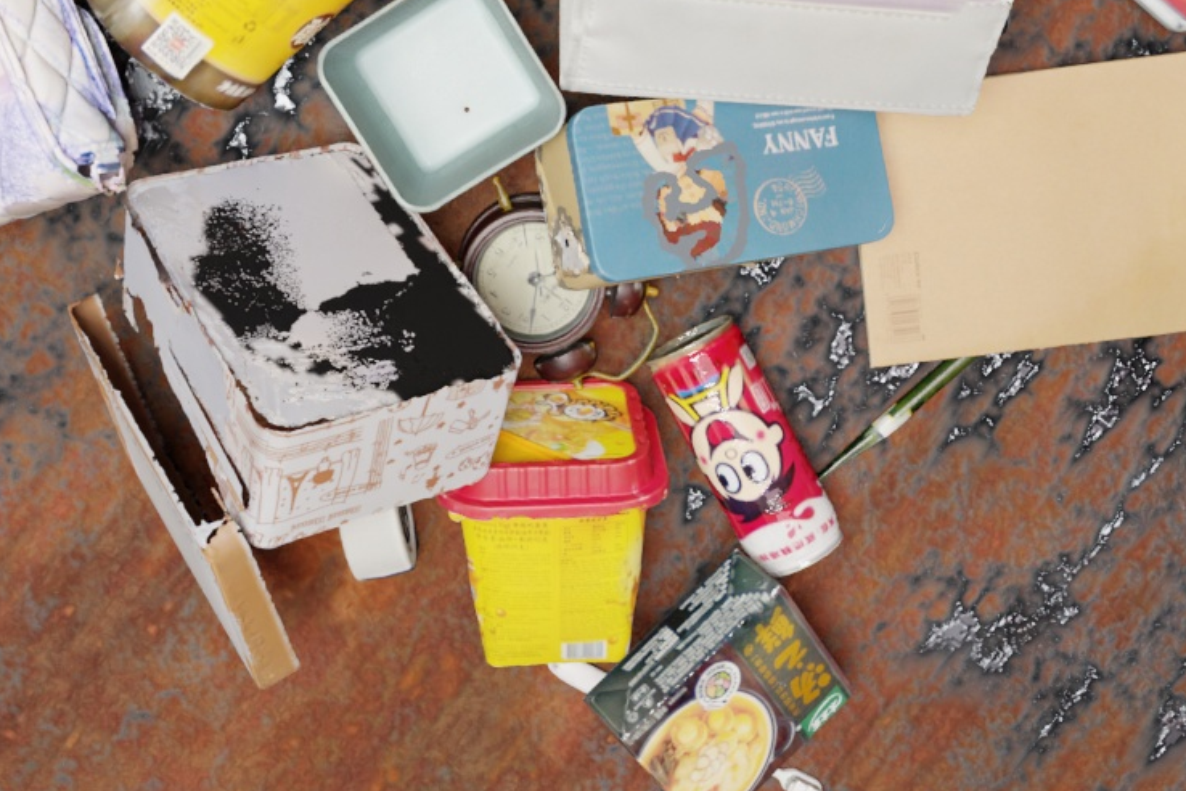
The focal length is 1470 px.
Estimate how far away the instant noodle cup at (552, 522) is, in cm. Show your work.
Opposite edges: (549, 382), (549, 665)
Real size ≈ 14.8 cm
Size in the image = 665 − 382 = 283 px
Distance = focal length × real size / size in the image = 1470 × 14.8 / 283 = 76.9 cm
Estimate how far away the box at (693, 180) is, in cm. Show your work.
Opposite edges: (546, 207), (884, 153)
Real size ≈ 17.1 cm
Size in the image = √((884 − 546)² + (207 − 153)²) = 342 px
Distance = focal length × real size / size in the image = 1470 × 17.1 / 342 = 73.5 cm
